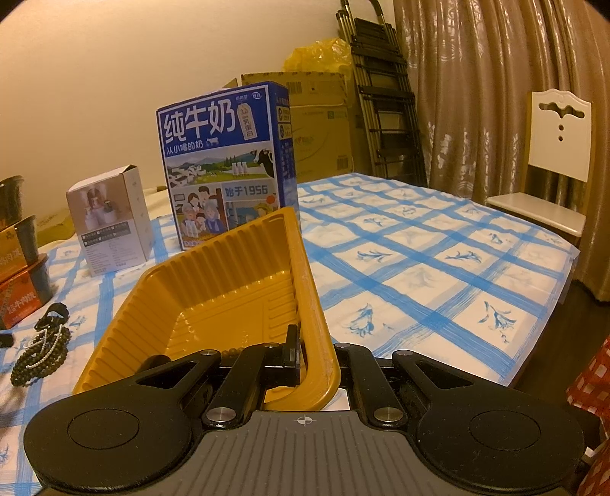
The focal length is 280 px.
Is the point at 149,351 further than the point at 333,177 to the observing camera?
No

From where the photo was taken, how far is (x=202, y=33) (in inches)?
37.62

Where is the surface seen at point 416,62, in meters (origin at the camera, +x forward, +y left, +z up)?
(1.374, -0.707, 1.278)

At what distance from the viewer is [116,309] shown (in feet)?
1.159

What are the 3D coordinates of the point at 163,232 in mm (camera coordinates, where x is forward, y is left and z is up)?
(644, 351, 79)

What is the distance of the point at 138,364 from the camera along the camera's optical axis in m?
0.219

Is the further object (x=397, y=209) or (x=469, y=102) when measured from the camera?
(x=469, y=102)

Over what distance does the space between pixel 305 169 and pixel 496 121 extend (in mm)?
1084

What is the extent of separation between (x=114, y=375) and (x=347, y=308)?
0.250m

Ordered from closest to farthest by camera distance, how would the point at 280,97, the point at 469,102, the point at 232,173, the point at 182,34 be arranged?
the point at 280,97 < the point at 232,173 < the point at 182,34 < the point at 469,102

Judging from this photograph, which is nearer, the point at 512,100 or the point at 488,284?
the point at 488,284

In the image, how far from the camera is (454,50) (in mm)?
1081

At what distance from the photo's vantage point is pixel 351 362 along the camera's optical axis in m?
0.088

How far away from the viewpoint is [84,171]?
0.931 m

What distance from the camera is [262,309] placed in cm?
27.4

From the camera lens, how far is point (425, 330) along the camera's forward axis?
270mm

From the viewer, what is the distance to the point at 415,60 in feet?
4.492

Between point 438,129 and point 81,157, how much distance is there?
1.889m

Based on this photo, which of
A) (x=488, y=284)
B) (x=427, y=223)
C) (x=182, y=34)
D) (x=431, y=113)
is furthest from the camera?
(x=431, y=113)

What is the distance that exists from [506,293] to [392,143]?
147.0 cm

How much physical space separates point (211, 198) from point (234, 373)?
43.4 centimetres

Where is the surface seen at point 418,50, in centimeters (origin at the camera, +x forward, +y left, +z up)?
(130.6, -70.9, 133.3)

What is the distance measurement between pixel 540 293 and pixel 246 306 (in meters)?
0.379
